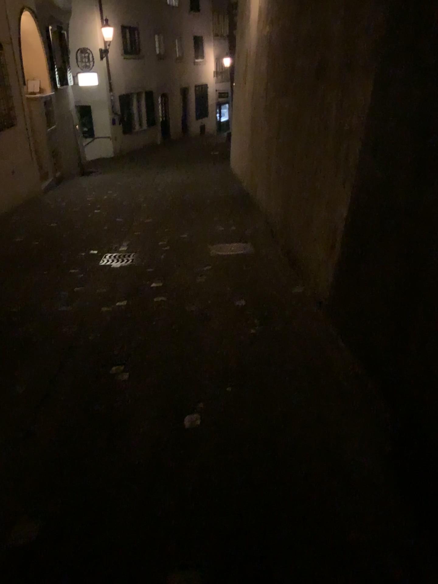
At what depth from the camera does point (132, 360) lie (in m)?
2.98

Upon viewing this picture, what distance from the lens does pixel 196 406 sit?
244cm

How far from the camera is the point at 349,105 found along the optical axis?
279 cm

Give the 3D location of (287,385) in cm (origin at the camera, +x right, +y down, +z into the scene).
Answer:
(37, 53, 258)

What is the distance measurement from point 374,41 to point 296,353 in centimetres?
172

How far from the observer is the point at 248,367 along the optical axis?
9.18 ft

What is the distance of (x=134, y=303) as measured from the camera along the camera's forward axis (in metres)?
3.93

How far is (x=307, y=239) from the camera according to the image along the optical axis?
3.94m

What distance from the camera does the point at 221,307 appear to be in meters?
3.72

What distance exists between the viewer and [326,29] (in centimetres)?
328

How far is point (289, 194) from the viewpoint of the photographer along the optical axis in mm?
4676

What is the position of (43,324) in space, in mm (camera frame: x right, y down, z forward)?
(-1298, 285, 3586)

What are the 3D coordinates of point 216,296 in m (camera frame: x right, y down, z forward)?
(-0.01, 0.09, 3.98)

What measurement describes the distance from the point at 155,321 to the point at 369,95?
2067 millimetres
